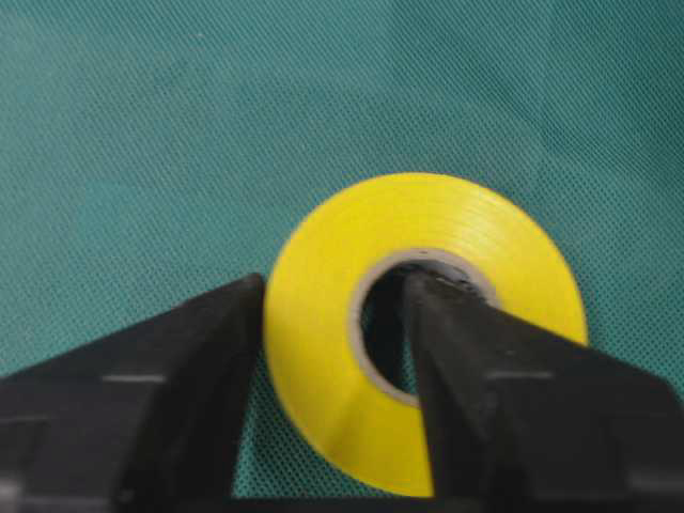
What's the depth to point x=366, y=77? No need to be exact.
Roughly 18 cm
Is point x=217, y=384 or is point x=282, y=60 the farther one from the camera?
Point x=282, y=60
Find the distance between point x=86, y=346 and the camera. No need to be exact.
Roughly 10 cm
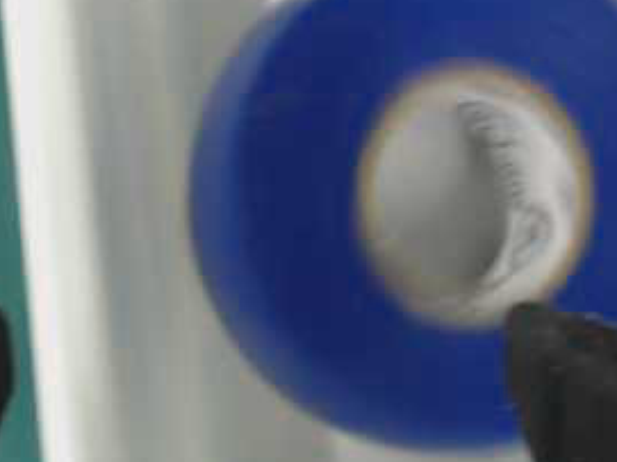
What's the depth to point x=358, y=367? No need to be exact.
Roughly 22 cm
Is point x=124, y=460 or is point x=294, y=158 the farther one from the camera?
Point x=294, y=158
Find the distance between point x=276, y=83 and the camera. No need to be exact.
Roughly 22 cm
